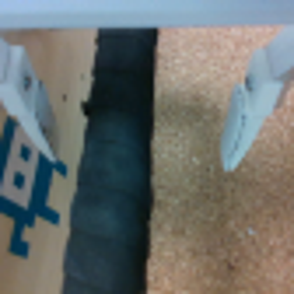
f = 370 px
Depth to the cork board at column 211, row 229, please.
The estimated depth of the cork board at column 211, row 229 from the camera is 0.271 m.
